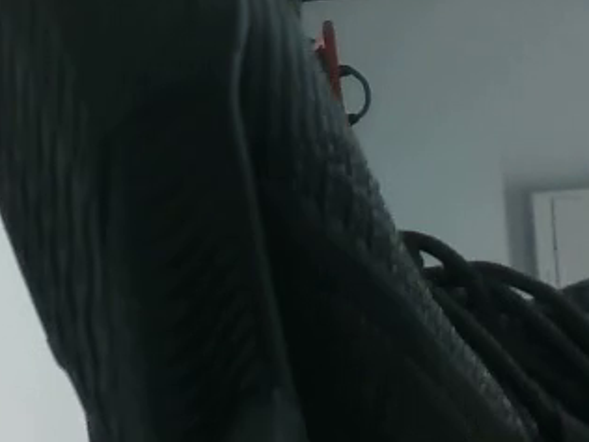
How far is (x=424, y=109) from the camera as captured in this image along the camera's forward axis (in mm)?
2856

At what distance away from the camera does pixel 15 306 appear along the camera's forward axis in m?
0.681

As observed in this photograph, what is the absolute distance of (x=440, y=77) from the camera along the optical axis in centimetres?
283.5

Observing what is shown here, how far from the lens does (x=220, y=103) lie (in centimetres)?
13.1

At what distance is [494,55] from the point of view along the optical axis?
280.6 centimetres

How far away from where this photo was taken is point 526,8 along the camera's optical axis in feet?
9.097

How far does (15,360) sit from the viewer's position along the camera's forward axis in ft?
2.195

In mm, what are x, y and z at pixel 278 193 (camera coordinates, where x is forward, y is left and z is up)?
(136, 2, 3)

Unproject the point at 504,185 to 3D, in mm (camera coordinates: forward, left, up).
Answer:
(2878, -522, 88)

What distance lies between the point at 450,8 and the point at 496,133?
32.8 cm

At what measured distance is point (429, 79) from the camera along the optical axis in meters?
2.838

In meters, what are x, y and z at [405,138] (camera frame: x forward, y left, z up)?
(2.880, -0.278, 0.207)

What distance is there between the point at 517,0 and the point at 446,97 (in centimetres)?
28.0

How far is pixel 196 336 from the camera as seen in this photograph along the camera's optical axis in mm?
130
